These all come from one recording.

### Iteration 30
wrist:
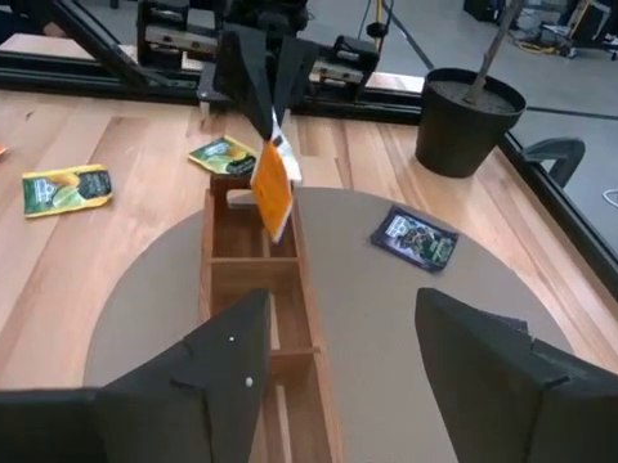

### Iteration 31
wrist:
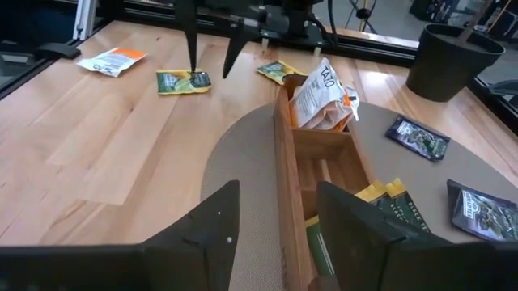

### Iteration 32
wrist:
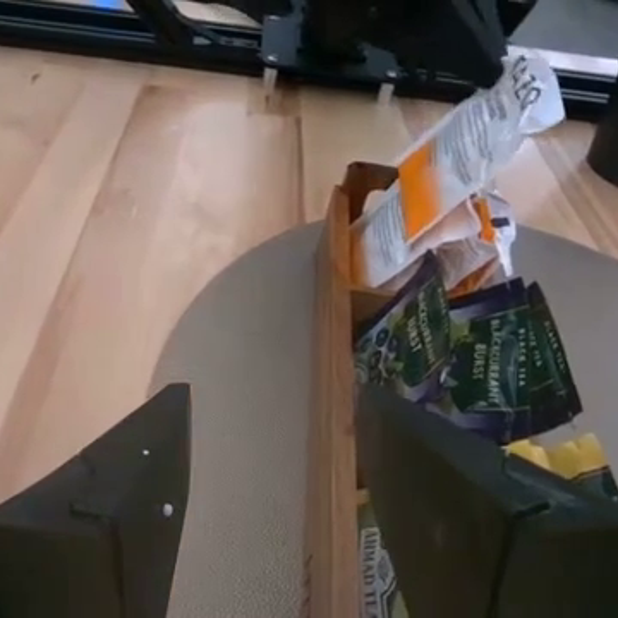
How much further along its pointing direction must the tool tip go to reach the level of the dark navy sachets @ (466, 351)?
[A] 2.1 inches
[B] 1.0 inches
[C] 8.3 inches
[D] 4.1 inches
[D] 4.1 inches
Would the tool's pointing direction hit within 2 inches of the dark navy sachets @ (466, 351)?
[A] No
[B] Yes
[A] No
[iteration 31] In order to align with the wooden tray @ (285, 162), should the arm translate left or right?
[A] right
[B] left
[A] right
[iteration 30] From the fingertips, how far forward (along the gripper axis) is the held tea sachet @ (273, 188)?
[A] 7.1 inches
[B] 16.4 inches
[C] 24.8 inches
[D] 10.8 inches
[A] 7.1 inches
